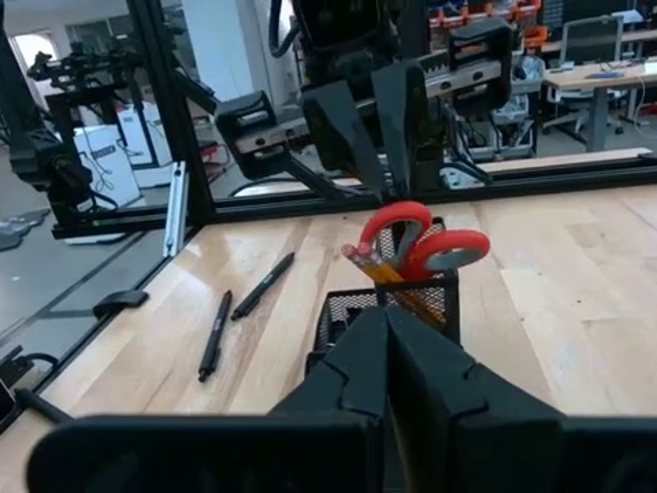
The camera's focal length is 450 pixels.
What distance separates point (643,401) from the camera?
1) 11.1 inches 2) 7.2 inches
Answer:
1
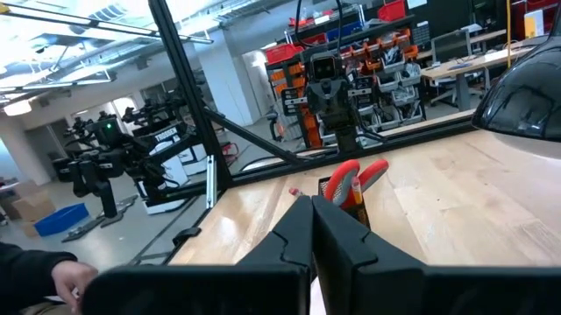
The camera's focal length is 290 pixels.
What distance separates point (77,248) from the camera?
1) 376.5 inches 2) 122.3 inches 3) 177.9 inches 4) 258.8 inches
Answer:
2
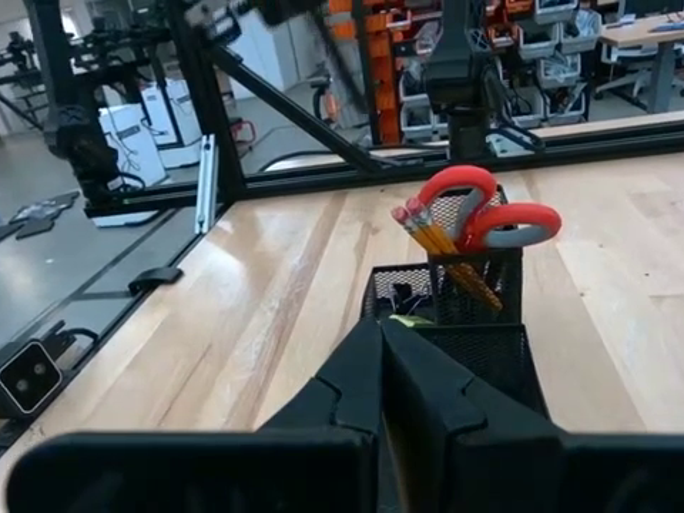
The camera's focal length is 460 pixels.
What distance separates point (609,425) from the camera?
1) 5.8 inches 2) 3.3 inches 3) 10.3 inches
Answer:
3
